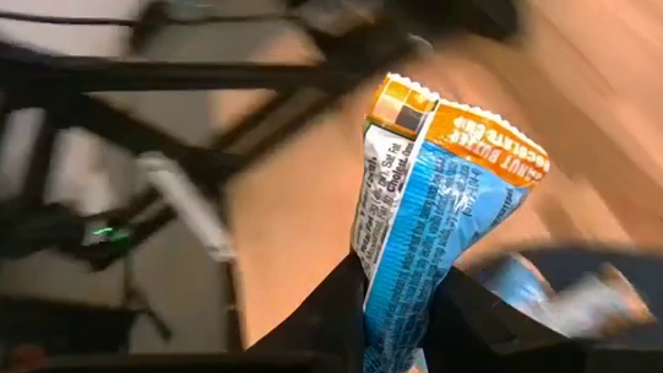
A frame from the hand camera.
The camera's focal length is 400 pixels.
distance camera to point column 265, row 180: 49.8 cm.
point column 386, row 212 depth estimate: 8.2 cm.
closer one (point column 570, row 286, point column 272, row 150): Point column 570, row 286.
camera range to point column 603, row 253: 27.0 cm.
direct distance point column 364, row 31–point column 570, row 286: 34.8 cm.
sensor-to-point column 275, row 200 distance: 47.6 cm.
